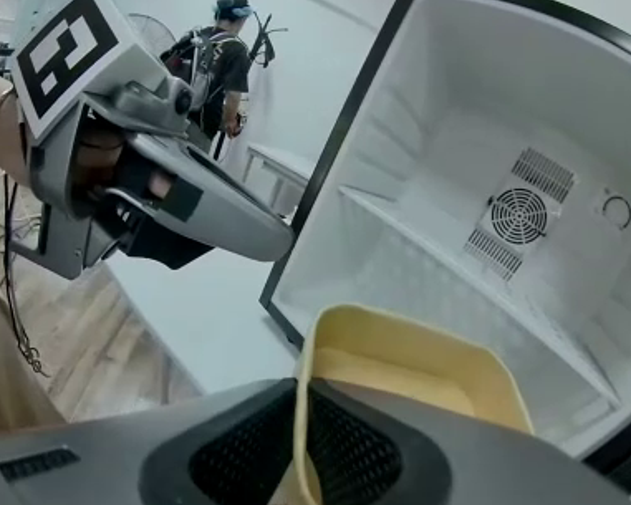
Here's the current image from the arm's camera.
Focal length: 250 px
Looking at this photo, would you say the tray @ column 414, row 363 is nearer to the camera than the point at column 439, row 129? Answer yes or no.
yes

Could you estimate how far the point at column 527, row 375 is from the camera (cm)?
30 cm

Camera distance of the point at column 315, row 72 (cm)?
201 cm

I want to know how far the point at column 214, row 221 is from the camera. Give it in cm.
12 cm

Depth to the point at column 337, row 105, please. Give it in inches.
85 in

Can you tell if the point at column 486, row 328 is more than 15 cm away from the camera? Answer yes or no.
yes

